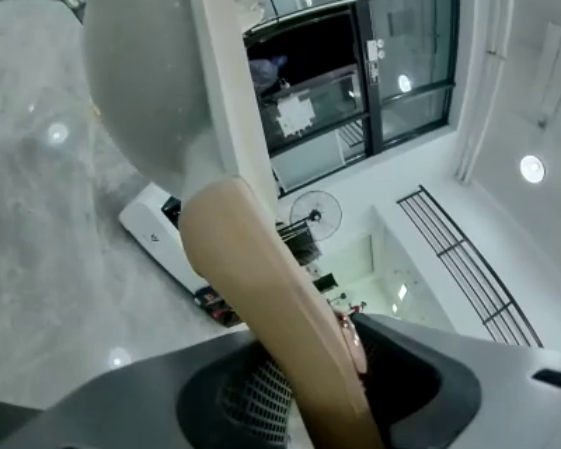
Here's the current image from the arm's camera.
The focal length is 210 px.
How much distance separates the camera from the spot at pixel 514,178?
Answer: 2.51 m
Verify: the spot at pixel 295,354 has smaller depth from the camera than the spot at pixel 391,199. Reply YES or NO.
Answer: YES
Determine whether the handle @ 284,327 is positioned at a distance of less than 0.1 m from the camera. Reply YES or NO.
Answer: YES
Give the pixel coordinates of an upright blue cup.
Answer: upright blue cup not visible
